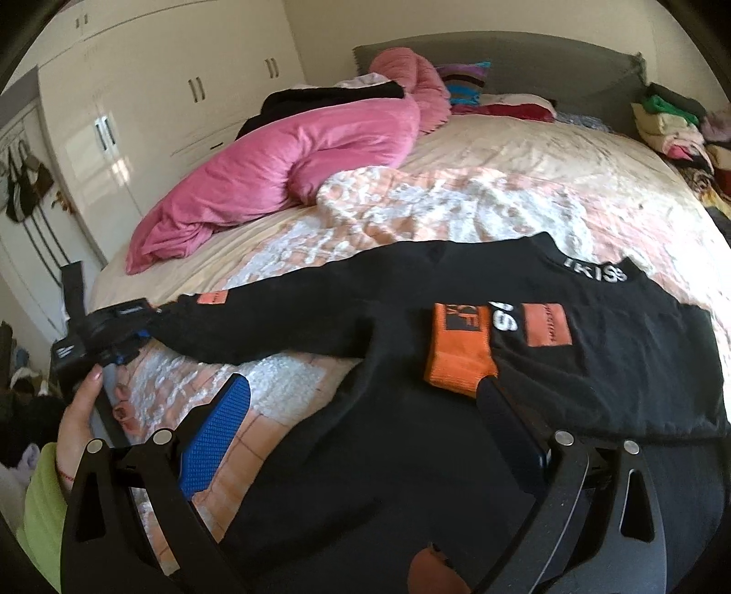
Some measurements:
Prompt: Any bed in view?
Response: yes

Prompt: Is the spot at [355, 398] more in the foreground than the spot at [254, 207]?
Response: yes

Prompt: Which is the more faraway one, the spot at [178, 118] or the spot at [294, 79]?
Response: spot at [294, 79]

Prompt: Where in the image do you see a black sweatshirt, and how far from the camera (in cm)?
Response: [526, 374], 17.7 centimeters

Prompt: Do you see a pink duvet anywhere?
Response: yes

